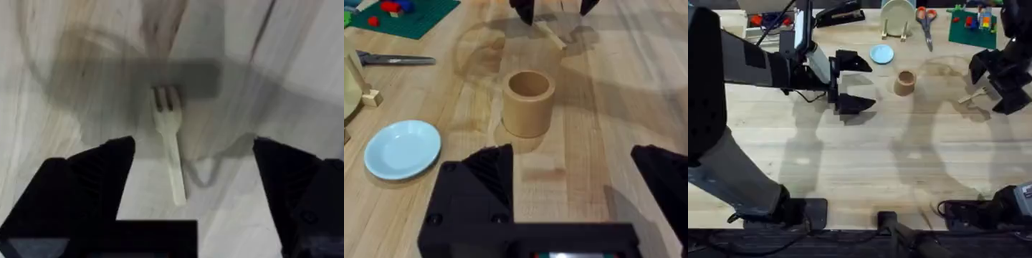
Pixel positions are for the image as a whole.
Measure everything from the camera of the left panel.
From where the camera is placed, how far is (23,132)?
0.226m

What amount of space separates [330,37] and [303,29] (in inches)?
0.88

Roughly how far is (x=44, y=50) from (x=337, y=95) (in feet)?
0.755

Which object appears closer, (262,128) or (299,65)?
(299,65)

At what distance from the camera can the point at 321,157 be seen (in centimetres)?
22.7

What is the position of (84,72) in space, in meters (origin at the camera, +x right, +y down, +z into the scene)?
(-0.066, -0.043, 0.204)

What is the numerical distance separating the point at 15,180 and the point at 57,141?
0.059 m

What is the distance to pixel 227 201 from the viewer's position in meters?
0.248

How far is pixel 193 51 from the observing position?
0.639 ft

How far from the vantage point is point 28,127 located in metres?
0.224

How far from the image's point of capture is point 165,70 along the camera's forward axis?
201 millimetres

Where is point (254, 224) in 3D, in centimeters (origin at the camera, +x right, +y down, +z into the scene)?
(8.3, 9.6, 25.9)

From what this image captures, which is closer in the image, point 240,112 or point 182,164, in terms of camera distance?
point 240,112

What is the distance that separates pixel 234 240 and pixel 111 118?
0.175 m

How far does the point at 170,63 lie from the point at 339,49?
0.130 meters

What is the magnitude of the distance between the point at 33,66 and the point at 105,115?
0.062m

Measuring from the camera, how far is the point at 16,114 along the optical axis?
0.722 ft

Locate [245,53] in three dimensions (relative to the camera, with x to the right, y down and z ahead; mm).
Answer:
(56, -57, 194)

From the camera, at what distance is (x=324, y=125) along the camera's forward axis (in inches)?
8.43

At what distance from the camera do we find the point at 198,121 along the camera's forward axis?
0.217 m

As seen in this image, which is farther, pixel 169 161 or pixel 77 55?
pixel 169 161
